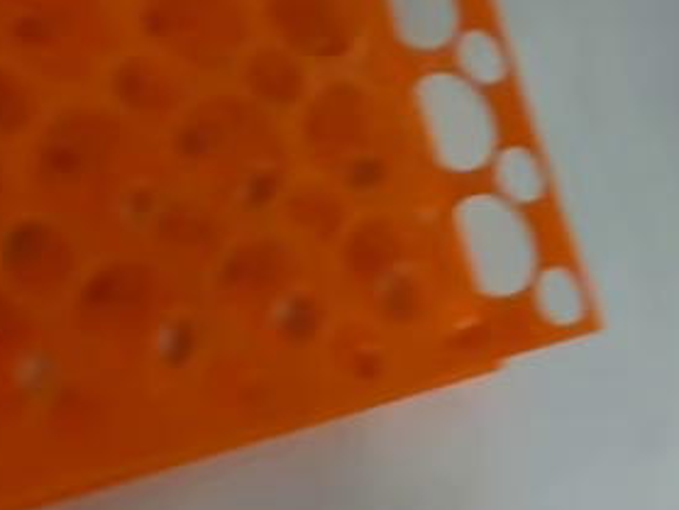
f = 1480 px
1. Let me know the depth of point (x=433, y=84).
I'd say 0.478 m.
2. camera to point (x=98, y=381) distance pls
About 0.319 m.
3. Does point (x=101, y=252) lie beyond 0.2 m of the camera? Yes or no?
yes
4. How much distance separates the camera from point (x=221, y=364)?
0.337 m, roughly.
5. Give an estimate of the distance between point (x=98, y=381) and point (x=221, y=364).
Estimated: 0.030 m.
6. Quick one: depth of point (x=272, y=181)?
0.361 m.
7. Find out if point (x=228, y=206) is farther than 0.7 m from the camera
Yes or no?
no
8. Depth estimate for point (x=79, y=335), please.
Somewhere near 0.320 m.
